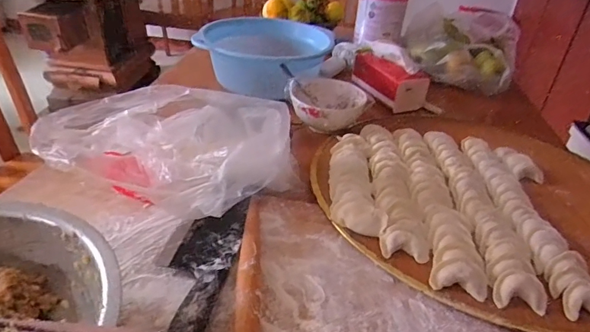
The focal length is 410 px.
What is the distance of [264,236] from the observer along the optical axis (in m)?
0.489

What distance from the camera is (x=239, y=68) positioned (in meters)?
0.832

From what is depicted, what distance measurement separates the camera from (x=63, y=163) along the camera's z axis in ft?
1.538

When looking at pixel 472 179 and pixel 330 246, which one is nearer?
pixel 330 246

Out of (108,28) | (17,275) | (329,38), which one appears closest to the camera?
(17,275)

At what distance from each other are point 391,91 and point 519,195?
1.126ft

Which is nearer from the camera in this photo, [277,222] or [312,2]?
[277,222]

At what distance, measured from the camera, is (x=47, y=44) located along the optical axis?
6.035 feet

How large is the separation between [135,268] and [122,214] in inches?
3.69

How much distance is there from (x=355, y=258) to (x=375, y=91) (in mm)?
478

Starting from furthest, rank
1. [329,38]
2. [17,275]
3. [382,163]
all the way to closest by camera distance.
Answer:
[329,38]
[382,163]
[17,275]

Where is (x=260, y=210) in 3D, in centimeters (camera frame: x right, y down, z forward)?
(-4.4, 5.7, 52.6)

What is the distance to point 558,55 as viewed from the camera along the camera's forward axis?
1.655 meters

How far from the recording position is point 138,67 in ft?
6.932

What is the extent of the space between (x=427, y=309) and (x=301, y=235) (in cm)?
16.7

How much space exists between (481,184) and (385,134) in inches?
7.02

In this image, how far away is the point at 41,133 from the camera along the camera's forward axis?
1.697 ft

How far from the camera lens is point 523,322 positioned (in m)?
0.401

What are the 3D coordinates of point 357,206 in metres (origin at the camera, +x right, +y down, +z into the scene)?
(0.077, 0.050, 0.502)

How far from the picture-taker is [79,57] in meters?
1.910

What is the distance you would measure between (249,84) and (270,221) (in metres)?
0.412

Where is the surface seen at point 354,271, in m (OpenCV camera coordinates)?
(0.066, 0.117, 0.456)
